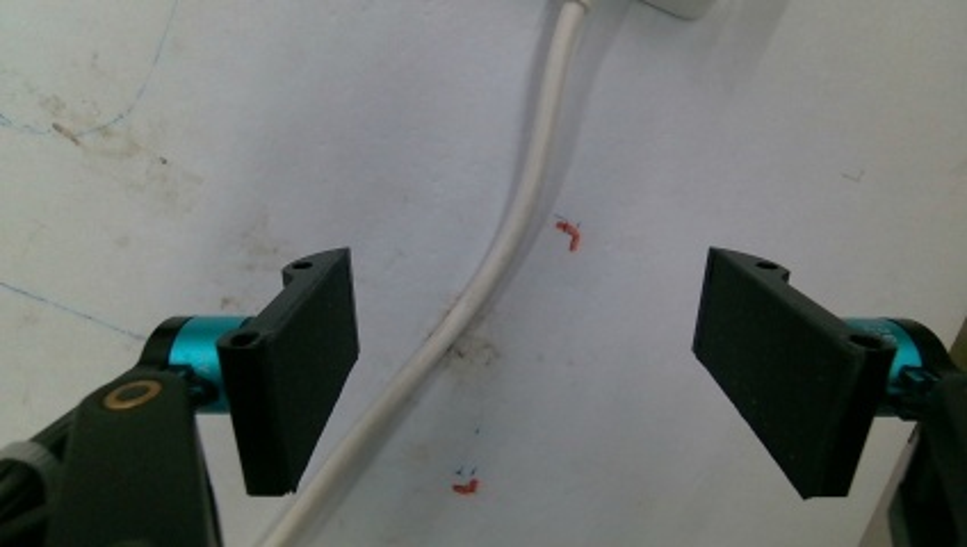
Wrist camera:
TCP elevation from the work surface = 2 inches
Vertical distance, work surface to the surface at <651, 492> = 0 inches
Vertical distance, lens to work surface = 7 inches
